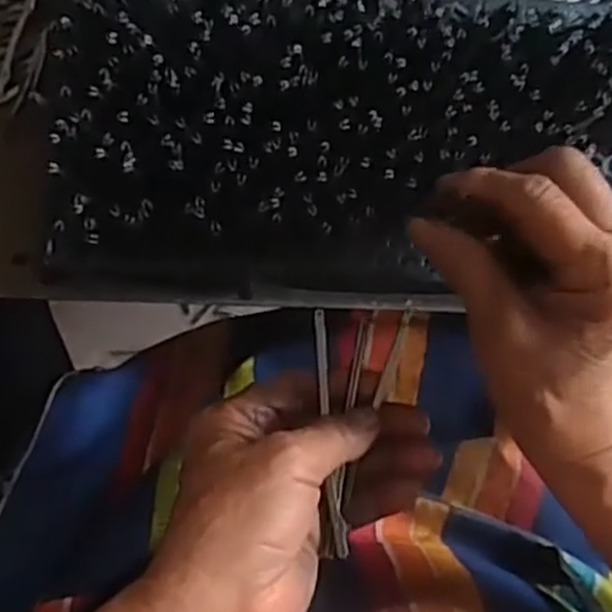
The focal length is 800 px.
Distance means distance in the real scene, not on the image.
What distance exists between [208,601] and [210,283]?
154 millimetres

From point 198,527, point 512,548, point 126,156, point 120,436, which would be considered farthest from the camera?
point 120,436

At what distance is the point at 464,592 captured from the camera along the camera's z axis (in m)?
0.362

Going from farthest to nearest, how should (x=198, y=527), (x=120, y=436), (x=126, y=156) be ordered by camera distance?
1. (x=120, y=436)
2. (x=126, y=156)
3. (x=198, y=527)

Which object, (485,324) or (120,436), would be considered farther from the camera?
(120,436)

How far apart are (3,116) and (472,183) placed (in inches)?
10.74

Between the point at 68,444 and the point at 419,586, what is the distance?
220mm

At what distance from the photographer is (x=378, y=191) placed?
340 millimetres

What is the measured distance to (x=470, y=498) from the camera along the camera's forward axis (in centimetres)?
45.5

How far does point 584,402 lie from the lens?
0.294m

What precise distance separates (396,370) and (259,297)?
0.350ft

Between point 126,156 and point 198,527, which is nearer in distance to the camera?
point 198,527

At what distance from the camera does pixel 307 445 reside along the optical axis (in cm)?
31.2

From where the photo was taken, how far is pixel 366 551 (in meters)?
0.402

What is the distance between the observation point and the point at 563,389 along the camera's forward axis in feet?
0.945

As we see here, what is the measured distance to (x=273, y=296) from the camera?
1.495 ft

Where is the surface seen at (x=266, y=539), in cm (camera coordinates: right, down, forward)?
(-1.4, 8.4, 28.9)

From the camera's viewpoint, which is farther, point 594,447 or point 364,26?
point 364,26

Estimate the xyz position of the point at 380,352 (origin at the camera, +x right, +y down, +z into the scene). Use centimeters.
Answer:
(4.7, 2.9, 50.4)

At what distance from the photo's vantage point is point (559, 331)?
0.282 metres

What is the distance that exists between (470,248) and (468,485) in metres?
0.200

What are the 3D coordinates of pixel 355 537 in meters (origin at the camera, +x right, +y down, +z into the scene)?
(0.026, 0.121, 0.421)

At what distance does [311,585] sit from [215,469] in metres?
0.062
